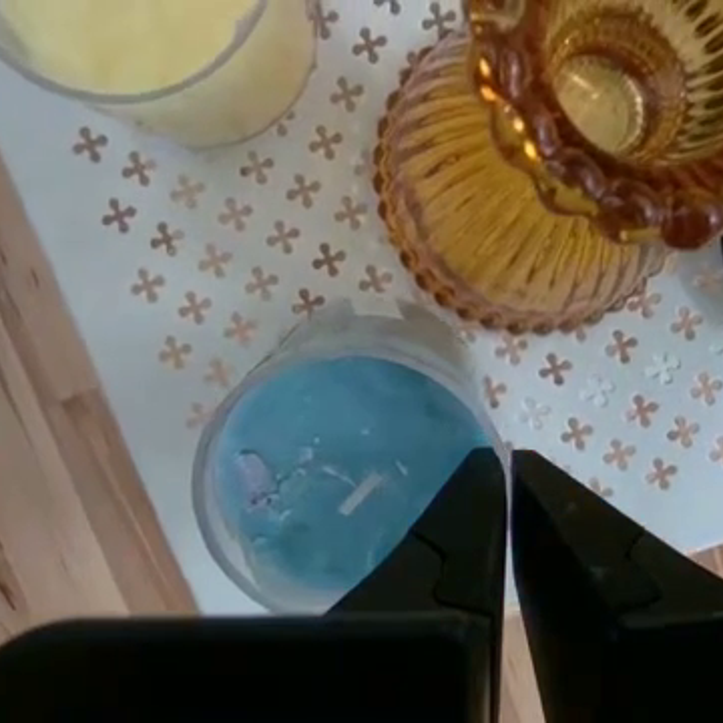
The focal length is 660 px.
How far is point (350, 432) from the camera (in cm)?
10.6
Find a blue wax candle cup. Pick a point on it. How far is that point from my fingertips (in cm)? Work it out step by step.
Where the fingertips would meet: pixel (515, 478), depth ≈ 10.9 cm
Blue wax candle cup: pixel (344, 442), depth ≈ 10.6 cm
Forward = object depth - fingertip depth = 10.6 - 10.9 = -0.3 cm
Right of the fingertips ≈ -2.8 cm
Down from the fingertips ≈ -0.6 cm
Straight-line distance = sqrt(forward^2 + right^2 + down^2) = sqrt((-0.3)^2 + (-2.8)^2 + (-0.6)^2) = 2.9 cm
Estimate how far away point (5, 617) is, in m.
0.319
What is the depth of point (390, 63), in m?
0.141
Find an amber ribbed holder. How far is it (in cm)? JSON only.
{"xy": [563, 147], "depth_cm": 6.0}
